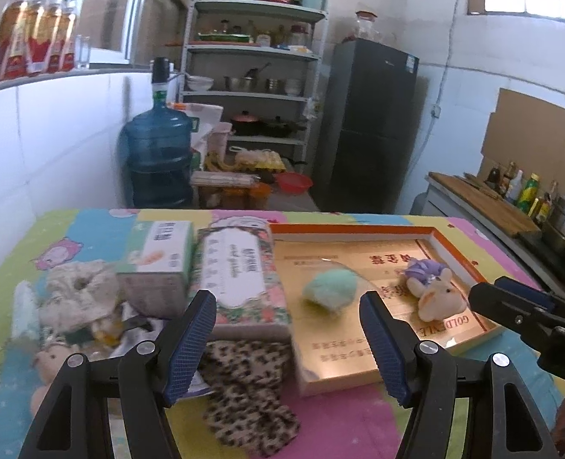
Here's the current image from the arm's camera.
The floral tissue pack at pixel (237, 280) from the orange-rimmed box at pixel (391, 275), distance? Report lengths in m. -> approx. 0.220 meters
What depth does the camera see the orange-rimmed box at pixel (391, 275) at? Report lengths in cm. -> approx. 33.6 centimeters
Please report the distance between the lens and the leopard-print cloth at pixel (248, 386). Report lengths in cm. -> approx. 17.0 centimeters
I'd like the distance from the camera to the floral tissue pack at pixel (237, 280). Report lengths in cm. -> approx. 22.2 centimeters
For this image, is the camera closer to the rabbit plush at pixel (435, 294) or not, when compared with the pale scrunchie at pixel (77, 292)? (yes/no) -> no
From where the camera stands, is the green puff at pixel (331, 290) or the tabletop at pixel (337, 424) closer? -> the tabletop
